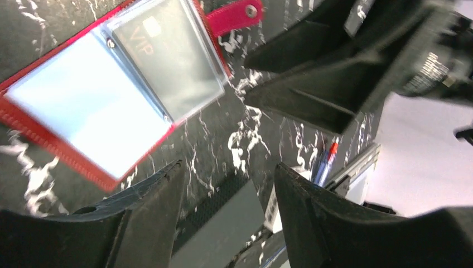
I need to move sideways to line up with the red card holder at x=73, y=145, and the move is 4.3 inches to the left.
Counting only the direction the gripper points, the red card holder at x=73, y=145 is ahead of the jaw tips by 0.8 inches.
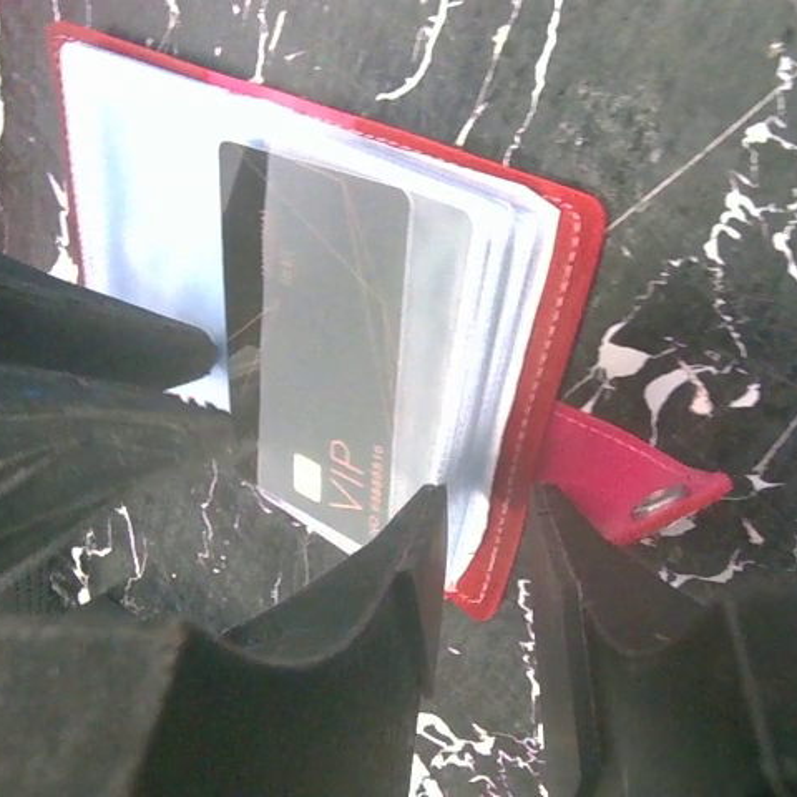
I need to move sideways to line up with the thin dark credit card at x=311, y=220, and the move is 1.4 inches to the left.
Counting only the direction the gripper points, the thin dark credit card is ahead of the jaw tips by 1.8 inches.
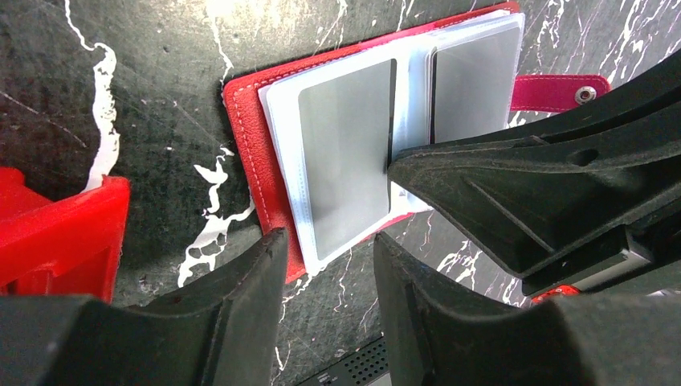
I need to move sideways to line up with the red cover at x=242, y=100, and the move is 1.2 inches to the left.
Counting only the direction the gripper points, the red cover at x=242, y=100 is ahead of the jaw tips by 0.8 inches.
